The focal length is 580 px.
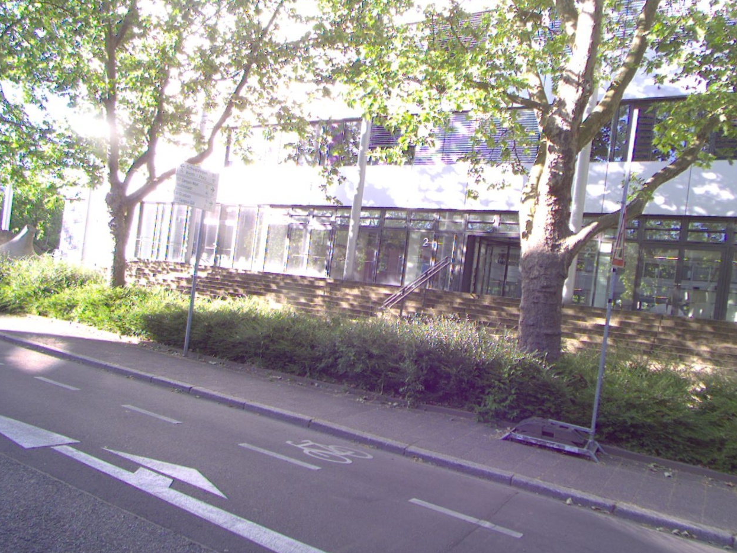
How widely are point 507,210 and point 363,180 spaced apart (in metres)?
5.51

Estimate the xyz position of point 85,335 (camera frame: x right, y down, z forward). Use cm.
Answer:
(-616, 123, 1259)

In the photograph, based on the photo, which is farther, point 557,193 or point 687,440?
point 557,193

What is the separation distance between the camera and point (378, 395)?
9146mm

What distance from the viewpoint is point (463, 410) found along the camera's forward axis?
8.50m

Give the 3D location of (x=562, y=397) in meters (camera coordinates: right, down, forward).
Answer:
(2.63, 1.58, 7.90)

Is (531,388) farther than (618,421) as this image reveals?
Yes

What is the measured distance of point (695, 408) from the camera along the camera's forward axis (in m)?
8.01

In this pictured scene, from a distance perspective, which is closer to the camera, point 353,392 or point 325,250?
point 353,392

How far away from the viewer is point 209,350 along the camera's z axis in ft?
37.2

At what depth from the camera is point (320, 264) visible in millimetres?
31156

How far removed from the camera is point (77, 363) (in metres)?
9.97

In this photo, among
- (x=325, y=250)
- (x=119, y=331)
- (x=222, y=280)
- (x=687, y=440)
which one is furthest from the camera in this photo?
(x=325, y=250)

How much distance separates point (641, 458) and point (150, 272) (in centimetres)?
2113

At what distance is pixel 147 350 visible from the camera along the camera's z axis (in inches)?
454

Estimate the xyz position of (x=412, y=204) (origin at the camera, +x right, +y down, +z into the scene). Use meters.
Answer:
(1.77, -2.80, 23.83)

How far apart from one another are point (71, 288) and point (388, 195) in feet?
43.4

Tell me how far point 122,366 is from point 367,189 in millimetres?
16544

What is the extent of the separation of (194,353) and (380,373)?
168 inches

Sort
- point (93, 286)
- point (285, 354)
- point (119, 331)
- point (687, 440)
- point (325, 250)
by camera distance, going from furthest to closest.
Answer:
point (325, 250) → point (93, 286) → point (119, 331) → point (285, 354) → point (687, 440)

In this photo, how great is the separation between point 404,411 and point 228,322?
4660 mm

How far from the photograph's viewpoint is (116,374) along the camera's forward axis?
9385 mm

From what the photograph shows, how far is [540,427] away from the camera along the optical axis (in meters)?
7.21
